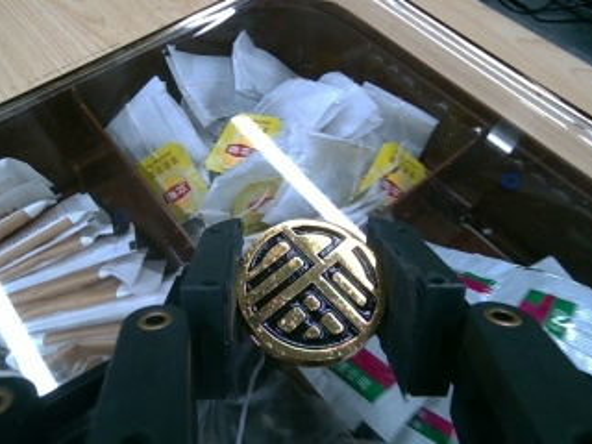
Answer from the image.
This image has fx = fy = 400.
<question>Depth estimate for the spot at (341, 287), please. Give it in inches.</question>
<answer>3.5</answer>
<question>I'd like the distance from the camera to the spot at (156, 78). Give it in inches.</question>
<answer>7.0</answer>
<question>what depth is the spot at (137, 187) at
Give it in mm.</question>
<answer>161</answer>
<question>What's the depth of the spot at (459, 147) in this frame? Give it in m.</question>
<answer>0.184</answer>
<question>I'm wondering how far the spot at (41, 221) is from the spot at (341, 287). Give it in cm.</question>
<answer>13.1</answer>
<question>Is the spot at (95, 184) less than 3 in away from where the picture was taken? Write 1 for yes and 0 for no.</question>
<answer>0</answer>
